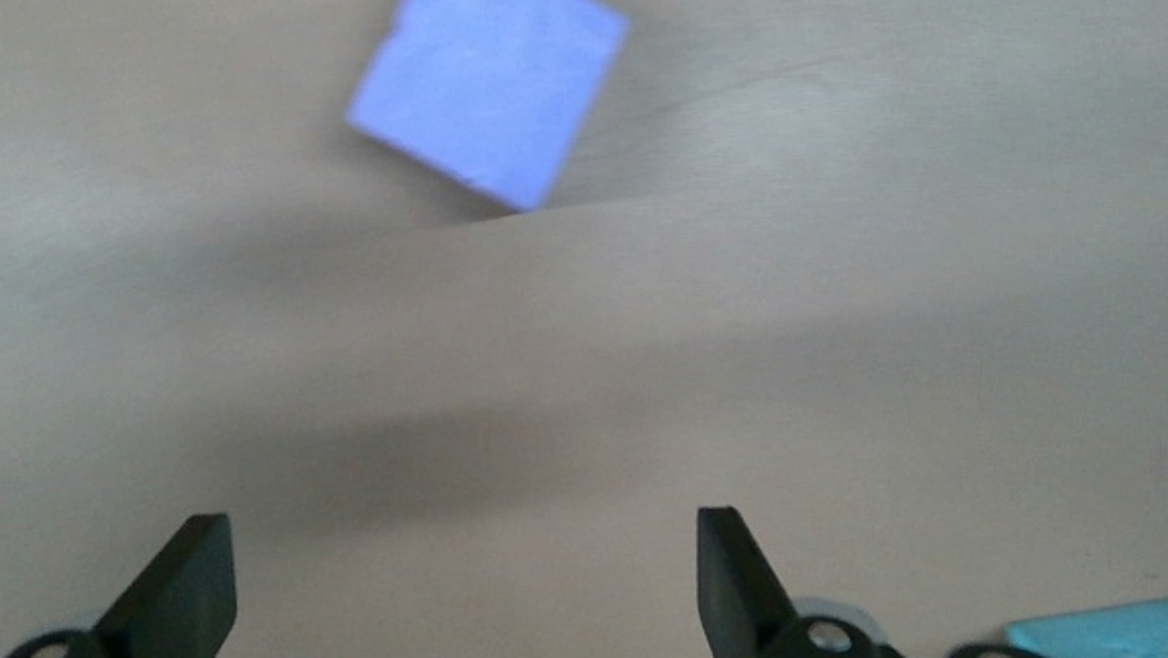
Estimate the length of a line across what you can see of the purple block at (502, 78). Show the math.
True size ≈ 6.0 cm
Opposite edges: (394, 24), (582, 118)
Size in pixels = √((582 − 394)² + (118 − 24)²) = 210 px
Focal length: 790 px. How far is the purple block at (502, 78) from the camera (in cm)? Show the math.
Distance = focal length × true size ÷ size in pixels = 790 × 6.0 ÷ 210 = 22.6 cm
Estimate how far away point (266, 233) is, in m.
0.280
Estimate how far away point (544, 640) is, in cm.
28.6
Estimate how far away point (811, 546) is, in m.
0.282
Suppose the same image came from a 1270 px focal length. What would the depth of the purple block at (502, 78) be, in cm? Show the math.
Distance = focal length × true size ÷ size in pixels = 1270 × 6.0 ÷ 210 = 36.3 cm
